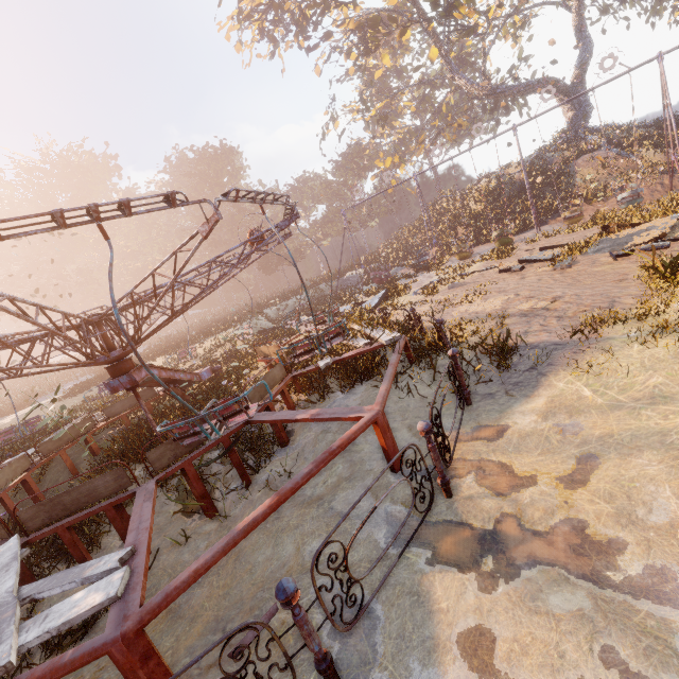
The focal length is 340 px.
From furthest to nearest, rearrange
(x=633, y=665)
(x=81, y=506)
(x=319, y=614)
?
1. (x=81, y=506)
2. (x=319, y=614)
3. (x=633, y=665)

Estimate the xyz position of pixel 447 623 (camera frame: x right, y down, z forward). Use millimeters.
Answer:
(851, 2243, 2684)

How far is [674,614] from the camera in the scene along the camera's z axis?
88.7 inches

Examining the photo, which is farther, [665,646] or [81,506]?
[81,506]

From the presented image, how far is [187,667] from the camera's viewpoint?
6.82 feet

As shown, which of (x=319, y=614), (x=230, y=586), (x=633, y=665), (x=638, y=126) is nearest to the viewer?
(x=633, y=665)

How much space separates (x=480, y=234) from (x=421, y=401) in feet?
74.5

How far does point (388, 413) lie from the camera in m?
6.04

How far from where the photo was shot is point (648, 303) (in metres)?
6.20

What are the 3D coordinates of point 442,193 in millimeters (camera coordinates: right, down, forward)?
(11769, -16597, 38625)

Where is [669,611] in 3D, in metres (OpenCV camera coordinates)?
(2.21, 1.82, 2.28)

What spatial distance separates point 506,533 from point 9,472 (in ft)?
33.4

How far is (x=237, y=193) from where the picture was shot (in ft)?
15.3

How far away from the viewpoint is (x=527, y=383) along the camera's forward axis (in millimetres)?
5309

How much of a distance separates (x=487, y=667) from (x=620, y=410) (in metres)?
3.20

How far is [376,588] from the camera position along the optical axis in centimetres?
298

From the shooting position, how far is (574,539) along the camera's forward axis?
293 cm

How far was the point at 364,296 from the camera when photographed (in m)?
22.7

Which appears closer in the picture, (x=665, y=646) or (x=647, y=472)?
(x=665, y=646)

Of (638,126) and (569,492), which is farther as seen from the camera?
(638,126)

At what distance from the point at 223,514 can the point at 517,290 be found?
9.19m

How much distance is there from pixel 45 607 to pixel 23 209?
68810 mm

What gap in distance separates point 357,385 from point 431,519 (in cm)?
395
